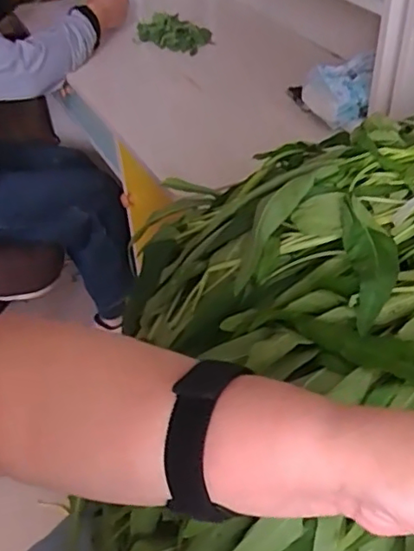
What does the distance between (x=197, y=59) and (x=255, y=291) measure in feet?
2.798

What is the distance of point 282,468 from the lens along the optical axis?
24.4cm

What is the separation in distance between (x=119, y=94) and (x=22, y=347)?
0.972 metres

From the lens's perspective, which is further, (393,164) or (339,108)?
(339,108)

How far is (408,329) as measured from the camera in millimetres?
387

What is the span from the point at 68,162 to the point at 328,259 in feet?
3.328

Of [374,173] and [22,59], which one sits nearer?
[374,173]

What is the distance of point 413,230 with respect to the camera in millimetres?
480

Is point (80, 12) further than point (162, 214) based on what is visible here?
Yes

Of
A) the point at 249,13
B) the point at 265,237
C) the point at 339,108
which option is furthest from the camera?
the point at 249,13

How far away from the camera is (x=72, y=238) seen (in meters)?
1.298

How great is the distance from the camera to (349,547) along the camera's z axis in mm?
362

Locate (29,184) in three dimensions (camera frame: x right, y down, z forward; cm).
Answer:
(-36.0, -18.3, 128.1)

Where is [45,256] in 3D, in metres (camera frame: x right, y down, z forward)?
(-0.334, -0.036, 1.295)

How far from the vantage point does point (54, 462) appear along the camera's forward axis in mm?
307

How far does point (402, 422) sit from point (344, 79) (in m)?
0.756

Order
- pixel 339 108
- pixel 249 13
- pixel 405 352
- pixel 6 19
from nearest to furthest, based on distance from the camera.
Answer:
1. pixel 405 352
2. pixel 339 108
3. pixel 249 13
4. pixel 6 19

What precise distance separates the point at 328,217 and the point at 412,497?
0.288 m

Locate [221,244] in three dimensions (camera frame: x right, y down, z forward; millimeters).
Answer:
(14, -26, 522)

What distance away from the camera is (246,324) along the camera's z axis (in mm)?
458

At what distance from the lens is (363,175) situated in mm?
492

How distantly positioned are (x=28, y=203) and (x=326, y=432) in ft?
3.706

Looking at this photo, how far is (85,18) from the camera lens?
44.14 inches
